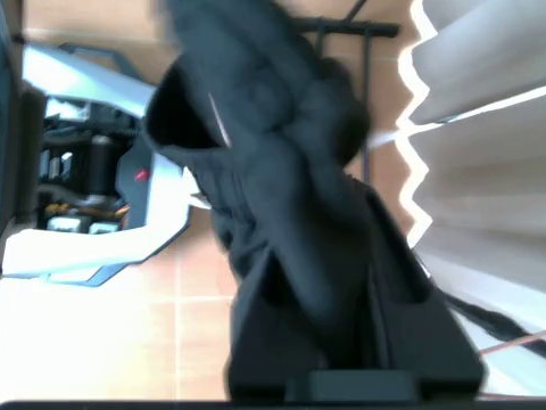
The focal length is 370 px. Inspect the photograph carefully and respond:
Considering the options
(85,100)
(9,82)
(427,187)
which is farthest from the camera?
(427,187)

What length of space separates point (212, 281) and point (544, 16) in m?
1.152

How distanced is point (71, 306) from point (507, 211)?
1.319m

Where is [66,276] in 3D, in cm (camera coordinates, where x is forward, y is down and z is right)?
(98.3, 18.3, -52.7)

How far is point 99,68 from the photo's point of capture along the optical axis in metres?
0.971

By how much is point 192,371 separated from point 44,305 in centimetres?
52.1

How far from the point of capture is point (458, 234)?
107.7 cm

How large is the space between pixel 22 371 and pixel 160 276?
1.698 feet

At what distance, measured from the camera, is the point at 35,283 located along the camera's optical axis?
1214 mm

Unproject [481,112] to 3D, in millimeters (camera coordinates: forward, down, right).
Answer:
(905, -241, 542)

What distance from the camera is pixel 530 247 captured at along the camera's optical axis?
30.90 inches

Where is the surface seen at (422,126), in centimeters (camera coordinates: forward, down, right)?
(119.6, -26.2, 50.5)

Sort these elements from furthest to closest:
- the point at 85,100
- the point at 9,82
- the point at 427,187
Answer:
the point at 427,187 > the point at 85,100 > the point at 9,82

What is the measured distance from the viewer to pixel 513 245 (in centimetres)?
84.5

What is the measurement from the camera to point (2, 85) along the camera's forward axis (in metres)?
0.355

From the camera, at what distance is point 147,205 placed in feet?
3.286

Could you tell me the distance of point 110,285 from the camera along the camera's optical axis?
1.240 meters

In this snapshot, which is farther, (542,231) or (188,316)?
(188,316)

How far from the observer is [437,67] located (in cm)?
108.6

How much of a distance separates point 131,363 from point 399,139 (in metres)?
1.187

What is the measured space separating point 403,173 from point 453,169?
20.8cm

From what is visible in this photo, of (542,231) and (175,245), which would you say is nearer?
(542,231)
